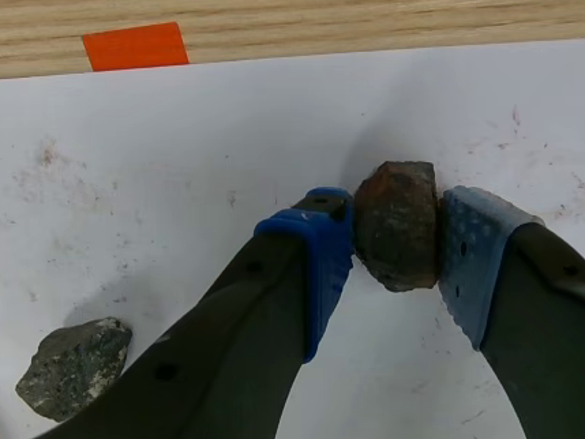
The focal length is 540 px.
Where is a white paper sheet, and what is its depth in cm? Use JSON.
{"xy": [74, 198], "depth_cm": 12.2}
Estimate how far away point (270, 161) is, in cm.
11.7
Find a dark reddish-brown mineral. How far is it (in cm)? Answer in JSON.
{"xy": [394, 201], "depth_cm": 12.5}
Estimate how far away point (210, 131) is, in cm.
11.5
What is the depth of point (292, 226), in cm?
11.2
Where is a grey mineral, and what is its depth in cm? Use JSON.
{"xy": [79, 360], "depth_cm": 12.2}
